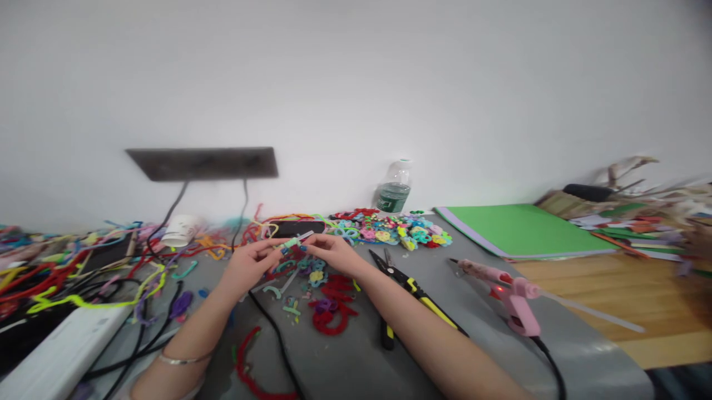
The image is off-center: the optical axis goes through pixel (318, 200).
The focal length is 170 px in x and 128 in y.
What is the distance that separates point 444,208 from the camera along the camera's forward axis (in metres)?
0.512

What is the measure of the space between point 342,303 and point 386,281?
8.9 cm

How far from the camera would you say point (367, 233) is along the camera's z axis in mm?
392

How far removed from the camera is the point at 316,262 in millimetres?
348

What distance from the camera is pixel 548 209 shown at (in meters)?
0.528

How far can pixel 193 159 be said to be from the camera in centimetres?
31.2

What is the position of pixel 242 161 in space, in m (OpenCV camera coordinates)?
(-0.147, -0.101, 0.336)

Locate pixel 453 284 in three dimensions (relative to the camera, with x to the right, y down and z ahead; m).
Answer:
(0.247, 0.203, 0.318)

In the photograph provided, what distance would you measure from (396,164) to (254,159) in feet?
0.977

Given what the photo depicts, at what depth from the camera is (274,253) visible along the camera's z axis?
0.269 m

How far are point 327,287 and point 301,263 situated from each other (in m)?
0.070

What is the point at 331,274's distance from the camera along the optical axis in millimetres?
323

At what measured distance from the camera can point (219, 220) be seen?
449 mm

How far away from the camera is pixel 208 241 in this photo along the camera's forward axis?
385mm

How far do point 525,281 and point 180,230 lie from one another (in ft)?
2.018

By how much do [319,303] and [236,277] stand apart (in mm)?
138

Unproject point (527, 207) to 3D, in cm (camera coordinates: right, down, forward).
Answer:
(67.9, 3.0, 56.4)
